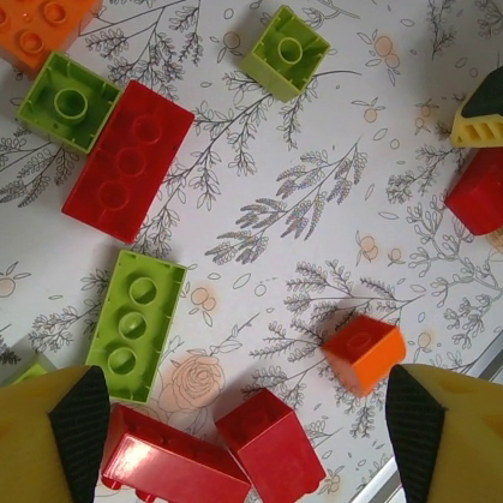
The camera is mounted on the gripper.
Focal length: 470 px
**Turning the photo 90 degrees so its left edge becomes the bottom, would the orange lego at (35, 11) be below or above the gripper?**
below

**Measuring distance in pixels from the image's bottom edge, which of the red block at (115, 190) or the orange lego at (35, 11) is closer?**
the red block

**From the camera's view, which way, left or right, would the gripper need to slide to meet the orange lego at (35, 11)?**
left

